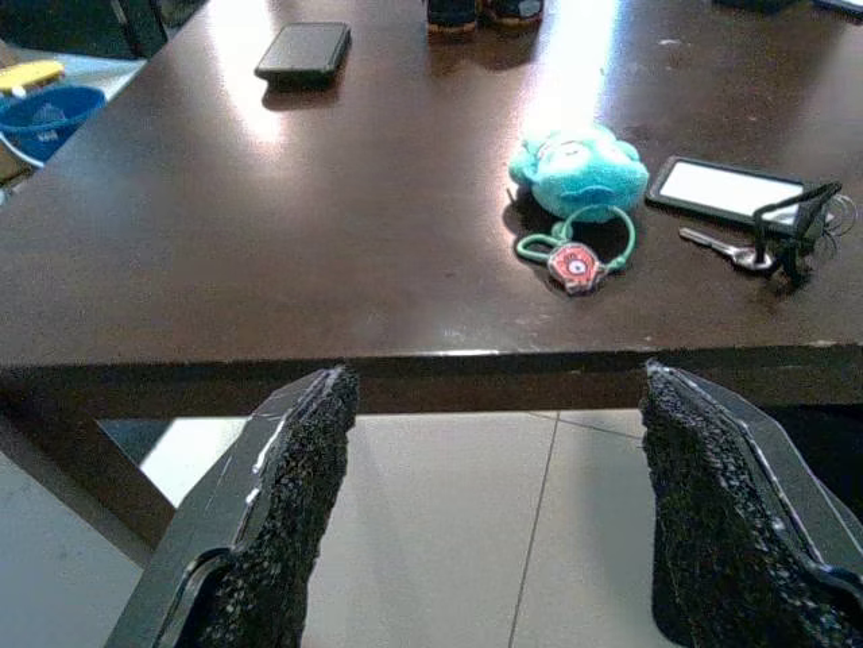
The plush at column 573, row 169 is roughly 7.7 cm across.
